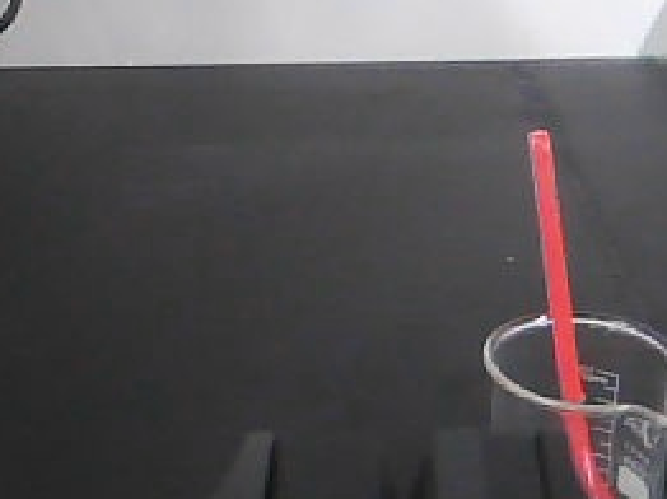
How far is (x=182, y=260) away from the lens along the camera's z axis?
2.019ft

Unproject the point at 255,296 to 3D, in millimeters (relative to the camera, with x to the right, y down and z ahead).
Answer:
(-35, 22, 579)

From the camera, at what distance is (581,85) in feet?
2.80

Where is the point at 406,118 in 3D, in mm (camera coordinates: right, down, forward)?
(47, -84, 801)

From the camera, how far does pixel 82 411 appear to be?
0.49 meters

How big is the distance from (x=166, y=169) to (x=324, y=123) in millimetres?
118

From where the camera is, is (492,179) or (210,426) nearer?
(210,426)

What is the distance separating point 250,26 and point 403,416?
0.49 m

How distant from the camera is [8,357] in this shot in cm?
53.4

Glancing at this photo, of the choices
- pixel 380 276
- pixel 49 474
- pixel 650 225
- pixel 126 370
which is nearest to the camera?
pixel 49 474

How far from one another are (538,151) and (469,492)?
0.32 metres

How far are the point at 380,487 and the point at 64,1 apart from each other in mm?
846

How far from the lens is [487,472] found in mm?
101

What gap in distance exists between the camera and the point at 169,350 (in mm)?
535

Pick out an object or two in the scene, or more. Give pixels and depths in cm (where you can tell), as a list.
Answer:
- glass beaker (637,436)
- red spoon (561,286): 40.6 cm

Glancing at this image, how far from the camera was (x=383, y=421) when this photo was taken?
0.48m

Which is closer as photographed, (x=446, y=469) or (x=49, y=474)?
(x=446, y=469)

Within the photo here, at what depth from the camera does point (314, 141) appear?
2.509 feet
